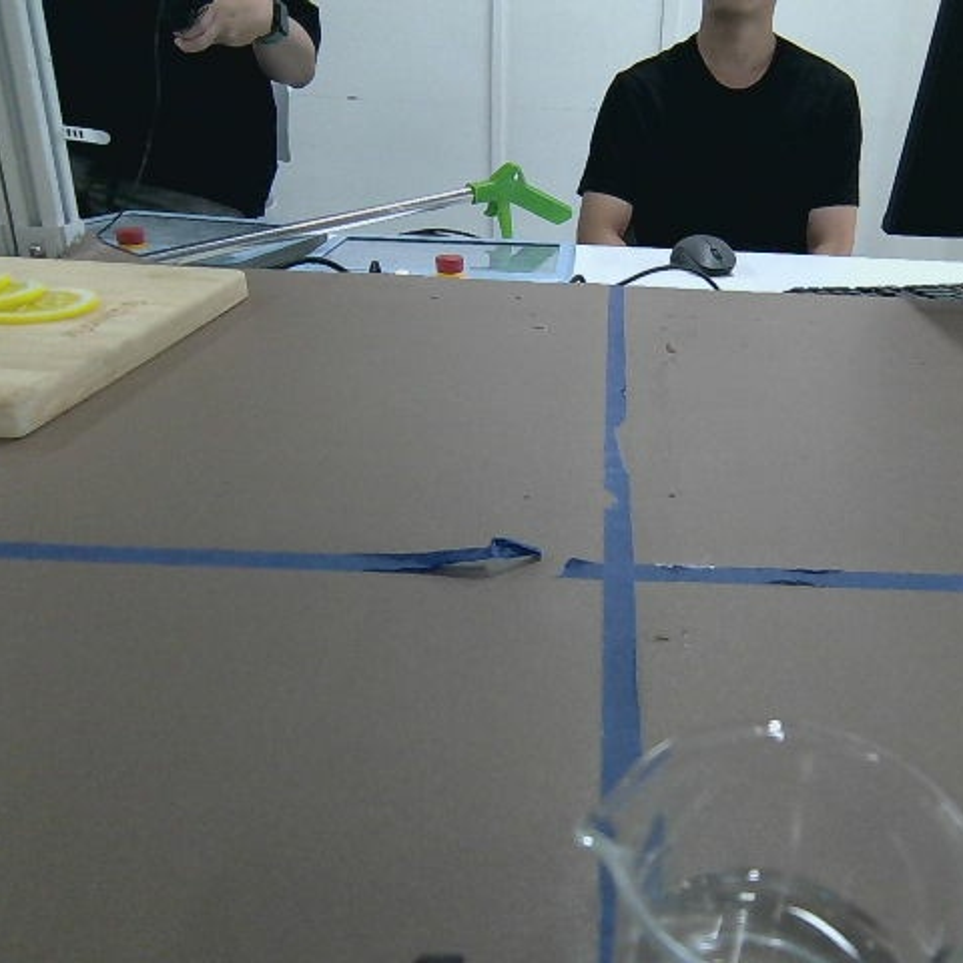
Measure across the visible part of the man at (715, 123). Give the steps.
Real span ≈ 44.6 cm
Endpoints: (599, 118), (859, 130)
Span in pixels = √((859 - 599)² + (130 - 118)²) = 260 px
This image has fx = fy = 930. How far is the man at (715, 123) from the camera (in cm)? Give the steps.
Depth = focal length × real span / span in pixels = 930 × 44.6 / 260 = 159.5 cm
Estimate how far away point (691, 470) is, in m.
0.379
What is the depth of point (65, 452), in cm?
36.3
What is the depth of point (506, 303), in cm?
60.1
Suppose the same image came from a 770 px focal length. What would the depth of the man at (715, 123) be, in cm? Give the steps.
Depth = focal length × real span / span in pixels = 770 × 44.6 / 260 = 132.1 cm
